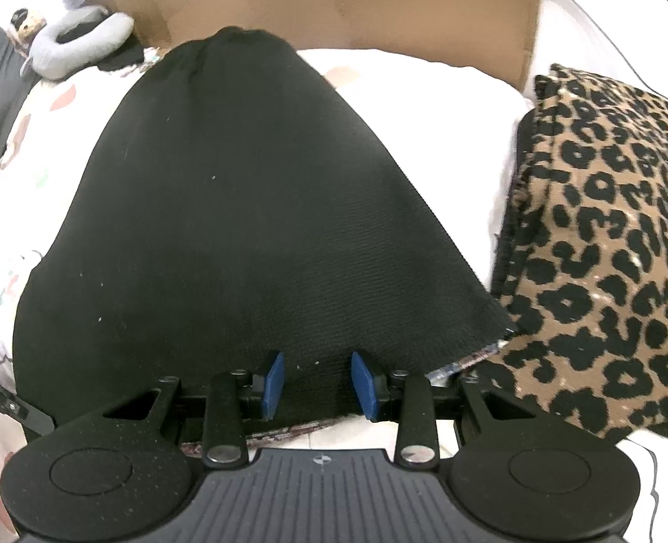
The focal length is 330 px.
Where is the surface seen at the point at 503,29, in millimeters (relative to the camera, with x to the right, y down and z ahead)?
(179, -253, 239)

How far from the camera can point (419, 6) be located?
271 millimetres

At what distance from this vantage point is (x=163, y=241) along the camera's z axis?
0.761ft

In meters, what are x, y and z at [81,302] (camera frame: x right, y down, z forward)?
(-0.212, 0.025, 0.215)

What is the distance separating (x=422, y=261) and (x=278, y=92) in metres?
0.230

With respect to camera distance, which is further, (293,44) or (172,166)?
(293,44)

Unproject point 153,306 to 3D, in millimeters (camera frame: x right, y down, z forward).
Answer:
(-125, 24, 204)

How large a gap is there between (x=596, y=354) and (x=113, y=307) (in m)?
0.313

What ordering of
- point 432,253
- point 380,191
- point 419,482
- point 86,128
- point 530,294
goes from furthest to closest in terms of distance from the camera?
point 86,128 → point 380,191 → point 432,253 → point 530,294 → point 419,482

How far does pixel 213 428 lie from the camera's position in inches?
2.56

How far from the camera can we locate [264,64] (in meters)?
0.320

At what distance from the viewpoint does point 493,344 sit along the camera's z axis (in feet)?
0.480

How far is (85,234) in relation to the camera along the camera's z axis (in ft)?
0.827

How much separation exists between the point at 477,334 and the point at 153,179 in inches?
11.75

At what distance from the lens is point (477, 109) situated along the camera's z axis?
260 mm

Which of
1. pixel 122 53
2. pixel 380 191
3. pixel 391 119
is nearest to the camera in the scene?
pixel 380 191

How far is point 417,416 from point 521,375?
0.350ft

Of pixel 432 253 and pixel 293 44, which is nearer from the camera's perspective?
pixel 432 253

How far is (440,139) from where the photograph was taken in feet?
0.821

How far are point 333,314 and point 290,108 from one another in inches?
8.09

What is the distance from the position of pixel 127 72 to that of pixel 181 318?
656 mm

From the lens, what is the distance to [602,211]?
0.424 ft

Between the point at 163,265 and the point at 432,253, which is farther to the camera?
the point at 163,265
